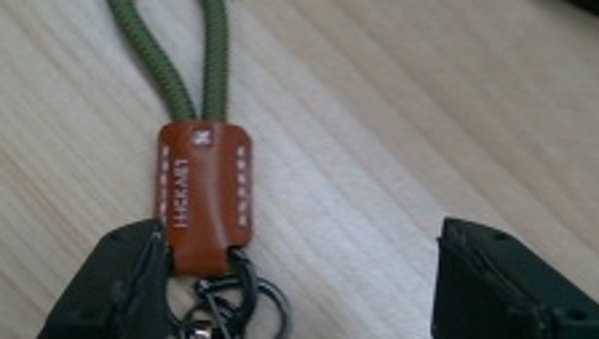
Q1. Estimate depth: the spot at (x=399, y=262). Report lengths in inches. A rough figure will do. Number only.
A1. 6

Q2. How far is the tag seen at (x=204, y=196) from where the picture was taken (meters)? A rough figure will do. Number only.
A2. 0.15

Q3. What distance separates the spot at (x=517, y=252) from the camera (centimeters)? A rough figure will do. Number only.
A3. 9

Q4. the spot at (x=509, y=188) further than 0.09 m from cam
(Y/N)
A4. Y

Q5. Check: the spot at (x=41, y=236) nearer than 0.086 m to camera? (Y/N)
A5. N

